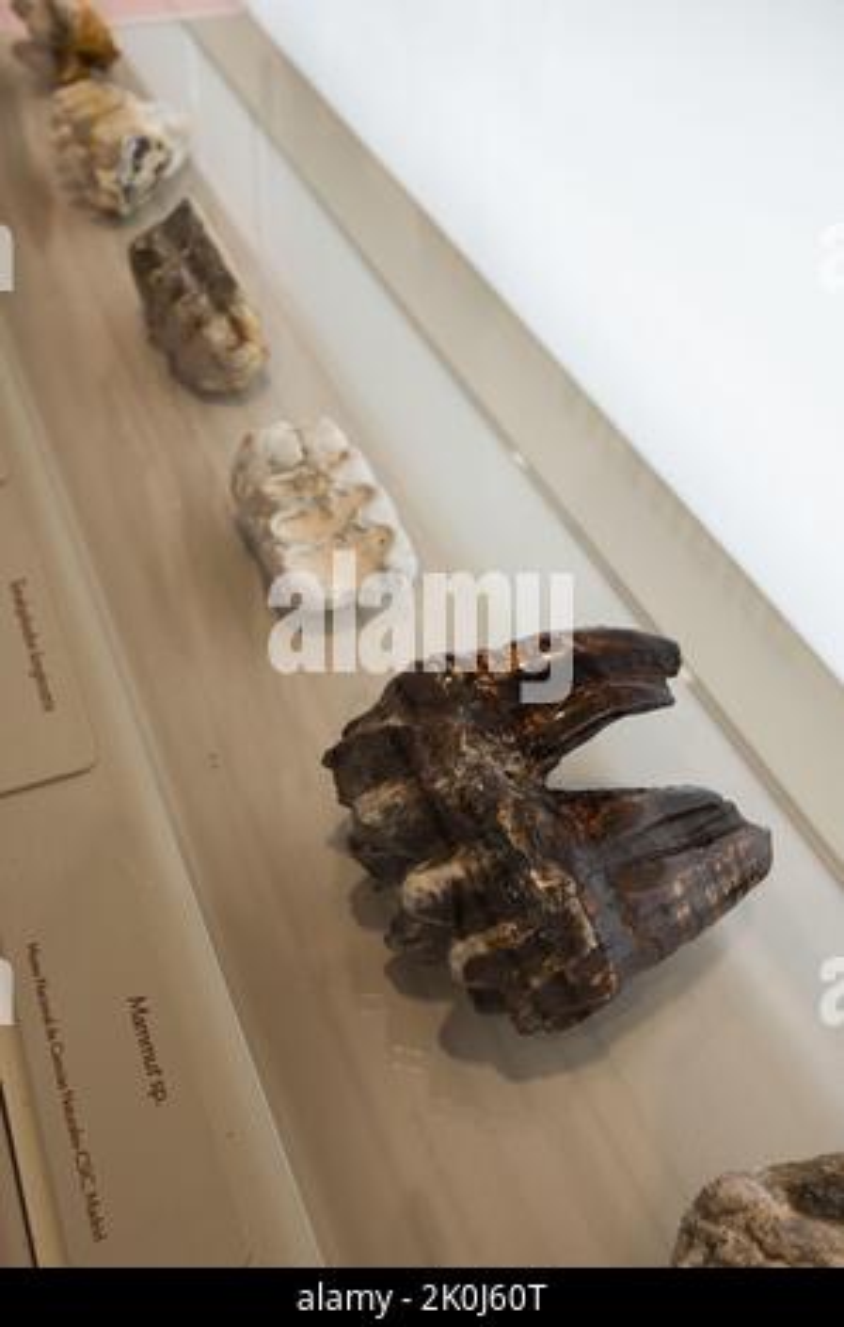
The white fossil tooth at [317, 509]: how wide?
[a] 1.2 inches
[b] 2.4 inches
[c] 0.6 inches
b
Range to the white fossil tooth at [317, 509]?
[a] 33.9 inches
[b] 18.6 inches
a
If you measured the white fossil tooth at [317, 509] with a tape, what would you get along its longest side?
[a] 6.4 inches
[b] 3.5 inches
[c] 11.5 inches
b
